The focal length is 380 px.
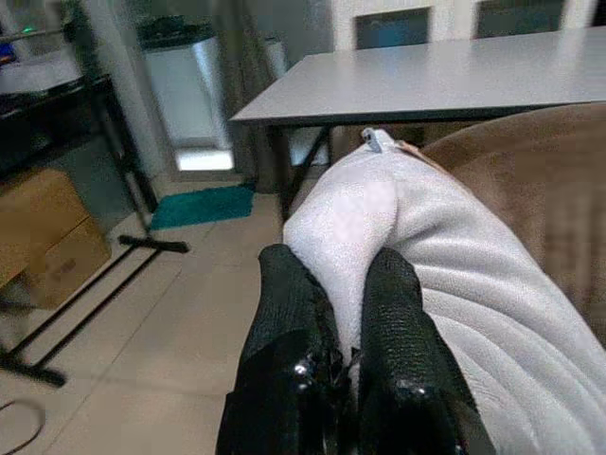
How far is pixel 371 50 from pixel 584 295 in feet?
2.687

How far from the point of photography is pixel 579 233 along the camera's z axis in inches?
19.05

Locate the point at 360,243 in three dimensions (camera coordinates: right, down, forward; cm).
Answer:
(1.1, 0.4, 7.7)

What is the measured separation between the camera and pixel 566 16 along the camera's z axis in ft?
3.353

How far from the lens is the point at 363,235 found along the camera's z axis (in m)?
0.079

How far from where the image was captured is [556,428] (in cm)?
8.6

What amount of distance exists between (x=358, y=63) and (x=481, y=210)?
0.929 m

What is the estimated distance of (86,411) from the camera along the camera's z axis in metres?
0.988

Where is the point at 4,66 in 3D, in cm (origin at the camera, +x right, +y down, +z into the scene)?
(-93.2, -48.9, 118.7)

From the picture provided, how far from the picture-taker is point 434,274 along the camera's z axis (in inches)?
4.02

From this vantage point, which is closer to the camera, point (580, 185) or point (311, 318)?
point (311, 318)

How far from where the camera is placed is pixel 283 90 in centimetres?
86.1

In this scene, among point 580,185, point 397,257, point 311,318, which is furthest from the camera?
point 580,185

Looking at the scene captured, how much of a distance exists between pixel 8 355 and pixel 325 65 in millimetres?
1192

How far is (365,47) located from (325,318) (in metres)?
1.224

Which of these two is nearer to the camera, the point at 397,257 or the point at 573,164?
the point at 397,257

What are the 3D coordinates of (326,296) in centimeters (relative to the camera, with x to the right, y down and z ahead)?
(0.4, 1.3, 6.9)

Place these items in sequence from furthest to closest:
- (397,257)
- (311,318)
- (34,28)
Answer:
(34,28), (397,257), (311,318)

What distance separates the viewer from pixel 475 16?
1056mm

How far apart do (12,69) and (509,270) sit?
1.528 meters

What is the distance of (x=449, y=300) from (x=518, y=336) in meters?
0.018

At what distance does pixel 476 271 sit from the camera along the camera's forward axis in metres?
0.106
